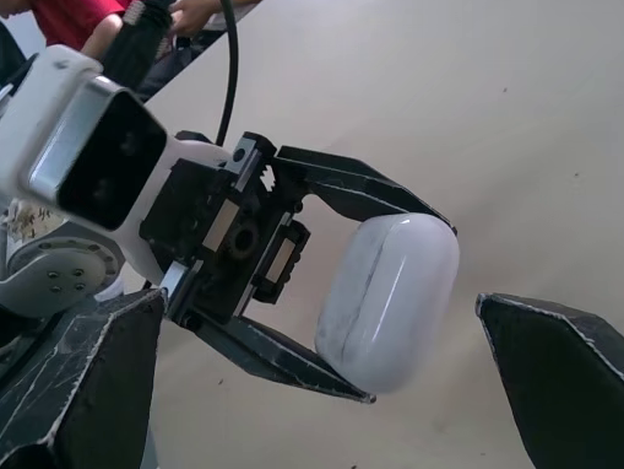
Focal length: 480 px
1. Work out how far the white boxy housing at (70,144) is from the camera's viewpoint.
13.3 cm
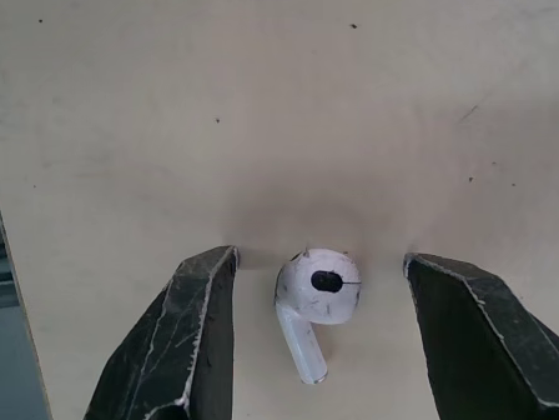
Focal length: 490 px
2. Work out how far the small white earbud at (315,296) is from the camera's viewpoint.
9.6 cm
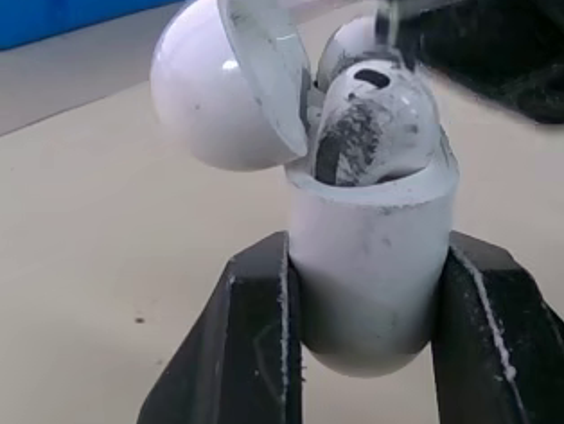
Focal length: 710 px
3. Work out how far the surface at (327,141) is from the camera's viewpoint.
7.6 cm
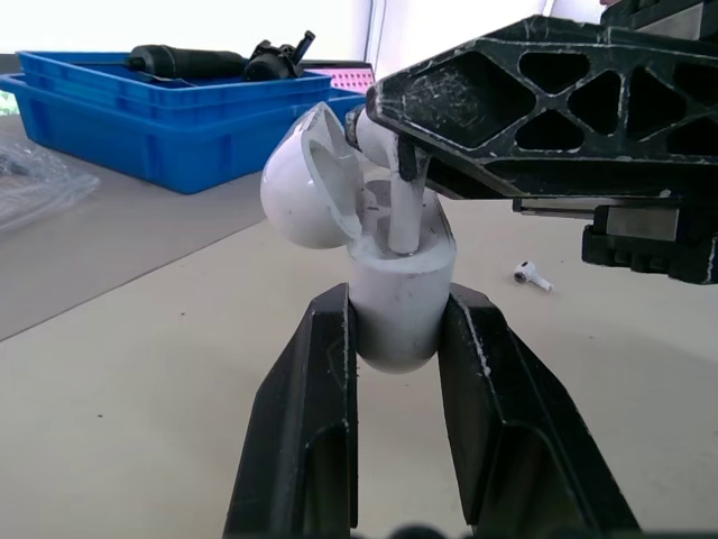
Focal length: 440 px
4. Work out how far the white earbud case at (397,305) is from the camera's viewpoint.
7.5 cm
